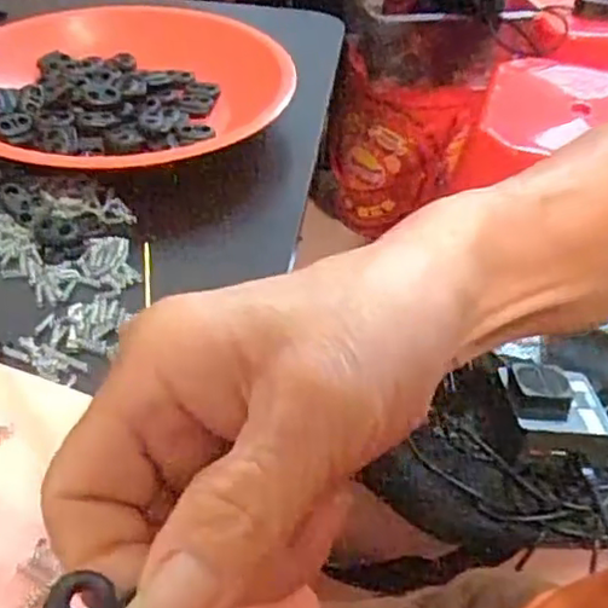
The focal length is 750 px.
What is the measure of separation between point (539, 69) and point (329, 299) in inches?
42.62

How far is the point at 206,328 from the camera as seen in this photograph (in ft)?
0.558

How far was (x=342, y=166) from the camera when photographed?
1423mm

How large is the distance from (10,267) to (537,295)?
0.212 meters

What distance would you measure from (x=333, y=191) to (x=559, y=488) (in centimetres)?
95.8

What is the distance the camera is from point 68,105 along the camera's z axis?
0.392m

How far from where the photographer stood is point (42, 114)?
0.386 meters

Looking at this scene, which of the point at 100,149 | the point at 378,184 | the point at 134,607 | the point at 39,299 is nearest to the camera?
the point at 134,607

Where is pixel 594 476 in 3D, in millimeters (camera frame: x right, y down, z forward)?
(215, 128, 590)

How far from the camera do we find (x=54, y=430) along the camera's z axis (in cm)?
25.0

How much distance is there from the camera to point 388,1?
4.325 feet

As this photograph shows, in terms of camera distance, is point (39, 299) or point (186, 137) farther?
point (186, 137)

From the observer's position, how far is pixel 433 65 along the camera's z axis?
4.174 ft

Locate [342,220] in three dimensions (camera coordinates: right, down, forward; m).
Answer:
(0.076, -0.170, 1.529)

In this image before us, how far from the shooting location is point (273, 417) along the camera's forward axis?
158 mm

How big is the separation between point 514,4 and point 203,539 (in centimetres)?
128.5

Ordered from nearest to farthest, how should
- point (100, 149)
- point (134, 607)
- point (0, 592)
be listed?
point (134, 607) < point (0, 592) < point (100, 149)

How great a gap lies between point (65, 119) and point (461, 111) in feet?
3.563

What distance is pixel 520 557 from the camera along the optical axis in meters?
0.562

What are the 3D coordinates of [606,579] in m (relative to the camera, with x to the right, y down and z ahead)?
(0.129, 0.119, 0.344)

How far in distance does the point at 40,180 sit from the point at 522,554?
16.79 inches

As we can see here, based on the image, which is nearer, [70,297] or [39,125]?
[70,297]

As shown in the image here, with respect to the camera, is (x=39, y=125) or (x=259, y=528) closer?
(x=259, y=528)
